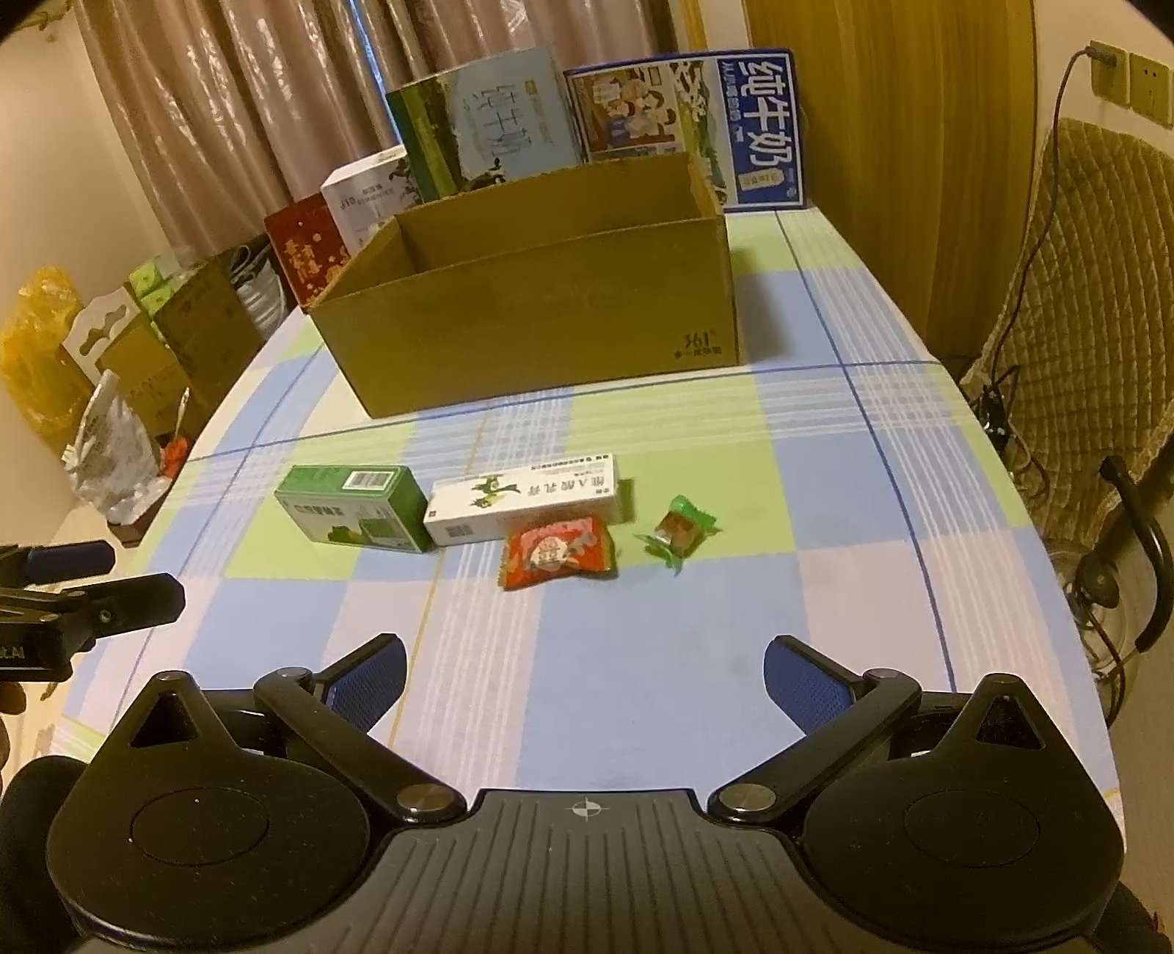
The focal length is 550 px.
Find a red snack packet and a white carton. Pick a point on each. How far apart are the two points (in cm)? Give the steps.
Red snack packet: at (564, 548), depth ≈ 32.2 cm
White carton: at (478, 508), depth ≈ 34.6 cm
Difference across the image ≈ 6.0 cm
Depth difference = 34.6 − 32.2 = 2.4 cm
Total distance = √(difference across the image² + depth difference²) = √(6.0² + 2.4²) = 6.5 cm
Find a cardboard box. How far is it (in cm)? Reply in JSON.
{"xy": [585, 273], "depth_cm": 36.9}
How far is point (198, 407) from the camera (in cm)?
111.4
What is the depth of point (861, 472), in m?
0.329
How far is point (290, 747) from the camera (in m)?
0.071
